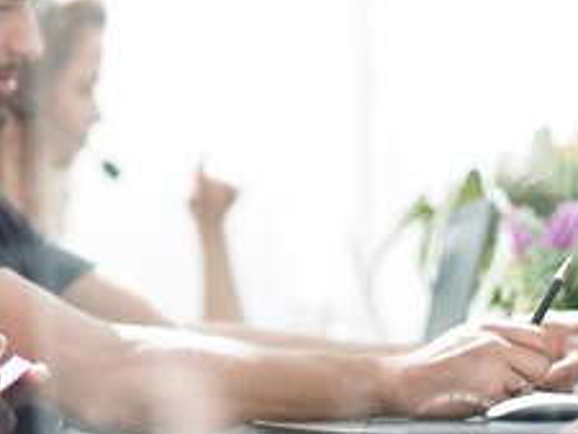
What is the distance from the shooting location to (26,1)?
1.81 metres

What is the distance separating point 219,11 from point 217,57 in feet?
0.13

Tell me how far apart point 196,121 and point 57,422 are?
0.29m

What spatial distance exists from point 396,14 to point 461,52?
0.25ft

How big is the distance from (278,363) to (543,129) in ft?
1.08

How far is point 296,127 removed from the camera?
1.75 meters

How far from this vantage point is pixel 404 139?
5.89ft

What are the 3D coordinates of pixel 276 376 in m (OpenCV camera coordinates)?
(-0.01, 0.14, 1.81)

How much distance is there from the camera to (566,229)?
201cm

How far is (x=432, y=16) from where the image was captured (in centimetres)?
180

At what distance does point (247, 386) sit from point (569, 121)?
1.27ft

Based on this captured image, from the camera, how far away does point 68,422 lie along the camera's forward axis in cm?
177

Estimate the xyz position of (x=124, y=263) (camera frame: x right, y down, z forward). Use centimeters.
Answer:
(-14, 4, 177)

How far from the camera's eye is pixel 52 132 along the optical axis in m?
1.78

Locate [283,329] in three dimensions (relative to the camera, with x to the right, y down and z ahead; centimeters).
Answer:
(0, 10, 179)

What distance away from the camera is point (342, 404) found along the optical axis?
6.03ft

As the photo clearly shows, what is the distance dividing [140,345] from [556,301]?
1.42 ft

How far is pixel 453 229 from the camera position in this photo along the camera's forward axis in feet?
6.09
